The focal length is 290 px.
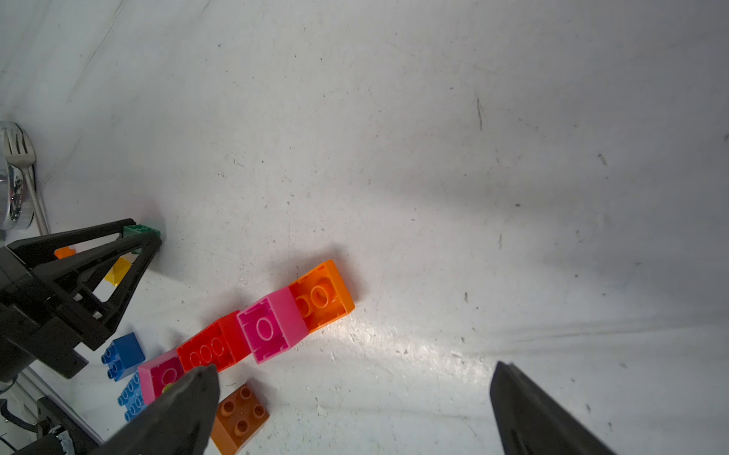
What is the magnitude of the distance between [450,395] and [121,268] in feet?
1.040

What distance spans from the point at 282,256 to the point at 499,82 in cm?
16.1

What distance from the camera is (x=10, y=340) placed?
172mm

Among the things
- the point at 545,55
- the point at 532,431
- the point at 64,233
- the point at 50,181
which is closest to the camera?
the point at 532,431

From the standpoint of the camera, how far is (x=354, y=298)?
182mm

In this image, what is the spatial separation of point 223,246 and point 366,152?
140 millimetres

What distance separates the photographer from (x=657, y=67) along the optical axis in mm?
114

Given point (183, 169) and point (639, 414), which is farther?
point (183, 169)

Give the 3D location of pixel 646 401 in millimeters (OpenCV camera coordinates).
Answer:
(118, 67, 128)

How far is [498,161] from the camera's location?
5.53 inches

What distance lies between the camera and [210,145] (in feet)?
0.728

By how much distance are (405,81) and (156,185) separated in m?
0.241

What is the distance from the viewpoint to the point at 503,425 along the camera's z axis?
93 mm

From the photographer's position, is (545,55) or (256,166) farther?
(256,166)

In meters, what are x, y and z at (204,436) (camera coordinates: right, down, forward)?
(-0.049, 0.060, 0.089)

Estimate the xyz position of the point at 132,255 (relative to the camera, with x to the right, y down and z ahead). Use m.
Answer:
(-0.232, 0.026, 0.281)

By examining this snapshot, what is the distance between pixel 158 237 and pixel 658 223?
13.22 inches

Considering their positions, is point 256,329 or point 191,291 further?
point 191,291

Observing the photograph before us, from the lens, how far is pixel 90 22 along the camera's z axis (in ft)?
0.917

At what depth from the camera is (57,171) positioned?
34.3 cm

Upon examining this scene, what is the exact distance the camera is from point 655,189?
0.390ft

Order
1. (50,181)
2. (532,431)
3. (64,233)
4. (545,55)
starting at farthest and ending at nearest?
1. (50,181)
2. (64,233)
3. (545,55)
4. (532,431)

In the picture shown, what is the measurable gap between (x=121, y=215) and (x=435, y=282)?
0.318 meters
